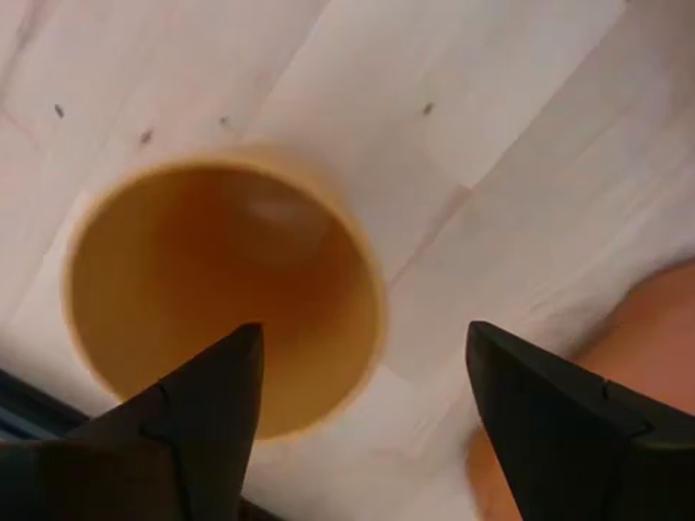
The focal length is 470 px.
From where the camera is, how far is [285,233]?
20.9cm

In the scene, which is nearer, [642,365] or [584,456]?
[584,456]

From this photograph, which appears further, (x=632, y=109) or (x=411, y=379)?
(x=411, y=379)

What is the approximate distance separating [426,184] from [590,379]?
139 millimetres

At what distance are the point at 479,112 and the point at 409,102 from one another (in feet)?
0.097

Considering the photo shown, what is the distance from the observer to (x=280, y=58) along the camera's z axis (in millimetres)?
185

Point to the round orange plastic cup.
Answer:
(225,294)

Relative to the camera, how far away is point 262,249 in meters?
0.211

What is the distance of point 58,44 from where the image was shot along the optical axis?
0.179 meters

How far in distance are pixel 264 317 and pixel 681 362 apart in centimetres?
19.2

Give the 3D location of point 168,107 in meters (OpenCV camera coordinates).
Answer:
(-0.074, -0.063, 0.190)

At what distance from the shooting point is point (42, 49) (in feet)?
0.589

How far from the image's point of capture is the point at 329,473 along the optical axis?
0.263 meters

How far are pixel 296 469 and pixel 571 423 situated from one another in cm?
22.2

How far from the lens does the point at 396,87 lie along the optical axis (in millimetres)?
191

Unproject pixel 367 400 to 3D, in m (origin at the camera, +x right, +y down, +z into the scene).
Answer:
(0.010, 0.073, 0.246)

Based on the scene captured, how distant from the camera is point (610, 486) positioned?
0.205 feet
